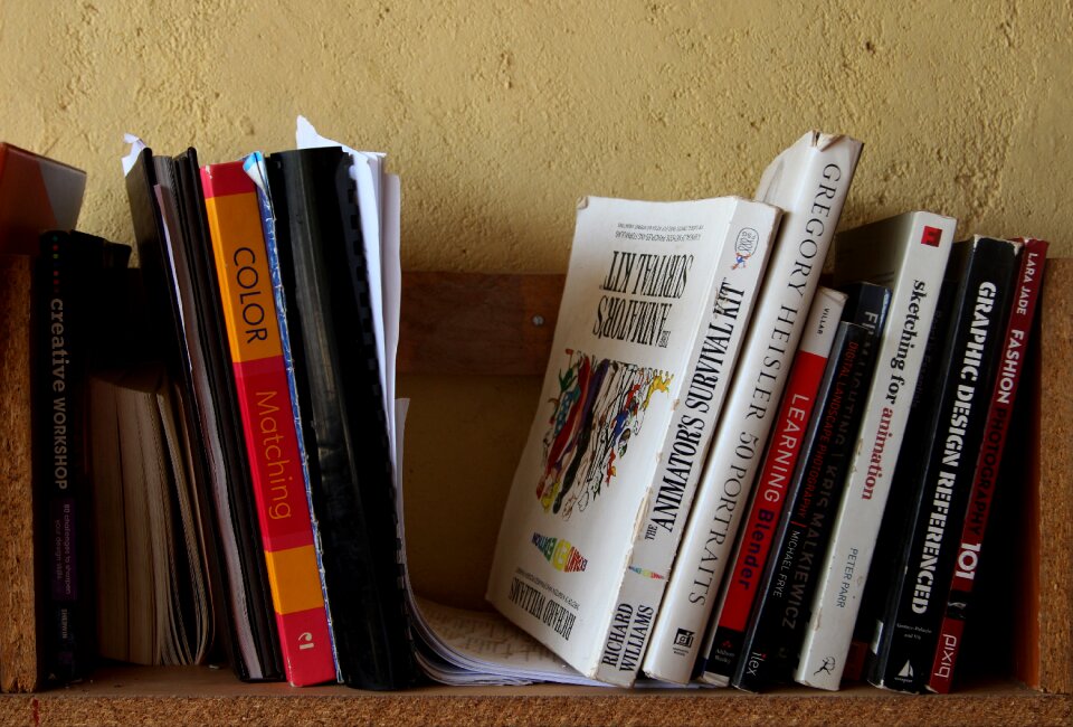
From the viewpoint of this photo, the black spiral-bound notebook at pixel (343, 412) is 26.8 inches away.
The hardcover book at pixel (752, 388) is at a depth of 27.1 inches.
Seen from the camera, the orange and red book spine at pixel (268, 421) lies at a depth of 27.1 inches.
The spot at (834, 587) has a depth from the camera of 27.9 inches.
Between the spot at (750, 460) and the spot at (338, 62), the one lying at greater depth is the spot at (338, 62).
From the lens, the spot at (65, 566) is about 27.6 inches away.
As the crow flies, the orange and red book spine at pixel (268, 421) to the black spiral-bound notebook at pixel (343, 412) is 1.7 inches.
